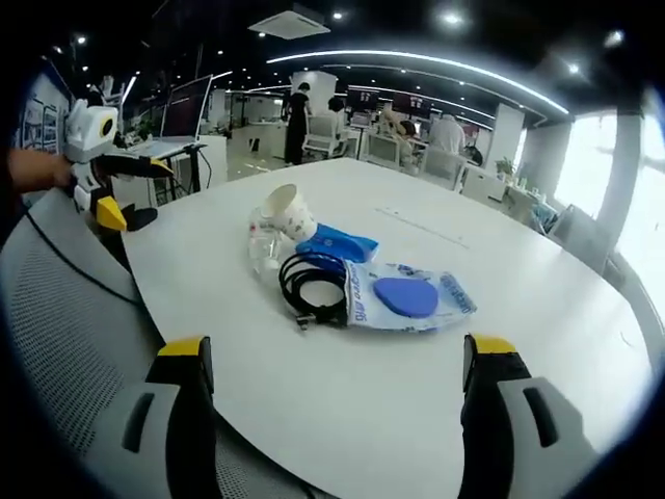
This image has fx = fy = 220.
**What is the longest measurement of the paper cup, in inches?**
3.8 in

**Would the paper cup make it through a 6 in-wide passage?**
yes

